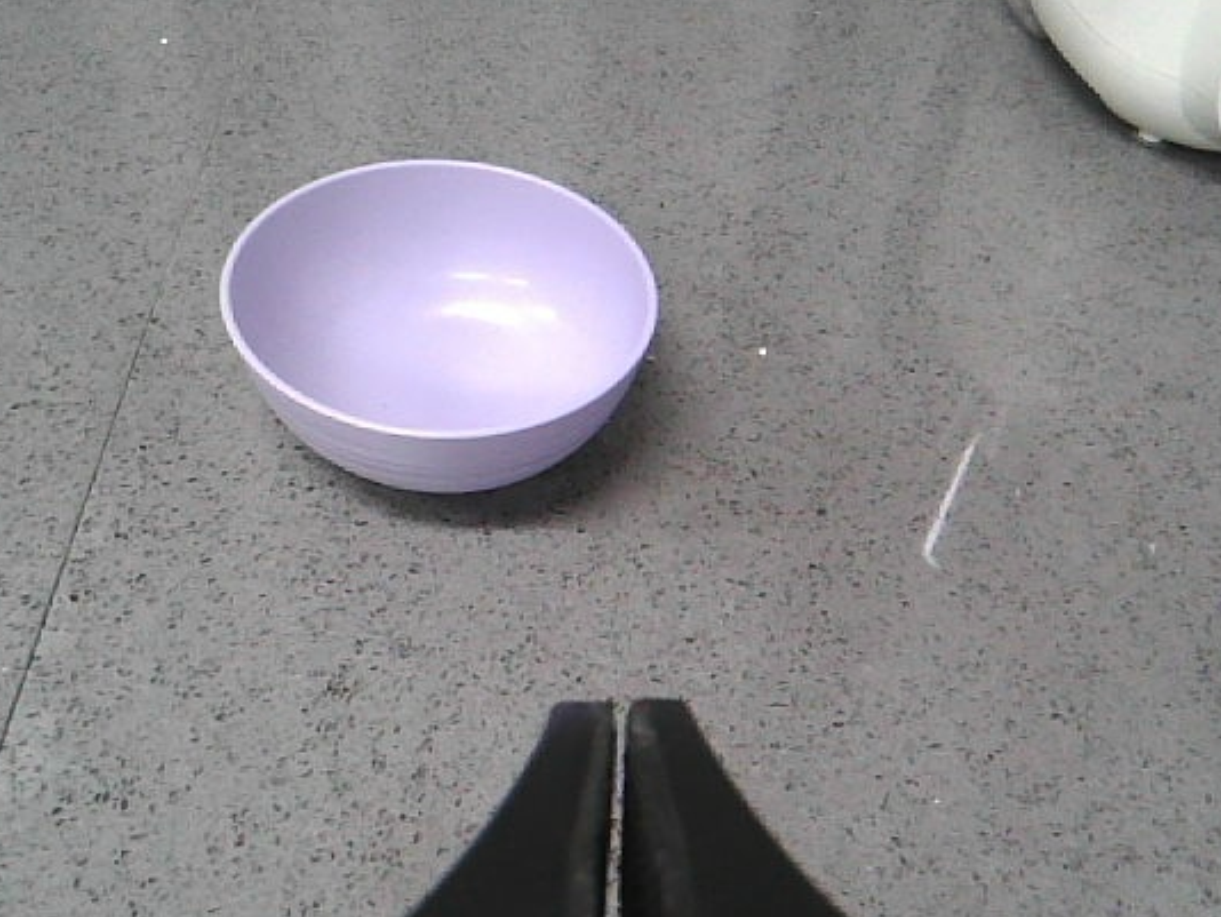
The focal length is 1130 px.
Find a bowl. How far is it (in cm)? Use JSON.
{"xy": [437, 319], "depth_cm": 40.8}
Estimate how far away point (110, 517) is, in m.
0.356
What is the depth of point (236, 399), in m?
0.393
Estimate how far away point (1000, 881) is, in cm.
30.8
